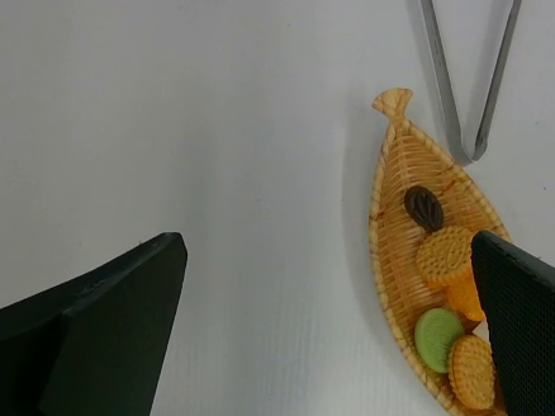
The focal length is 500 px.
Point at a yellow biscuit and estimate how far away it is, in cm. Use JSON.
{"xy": [470, 367], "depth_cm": 33.4}
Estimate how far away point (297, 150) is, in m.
0.398
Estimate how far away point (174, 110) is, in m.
0.400
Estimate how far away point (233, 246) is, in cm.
37.7
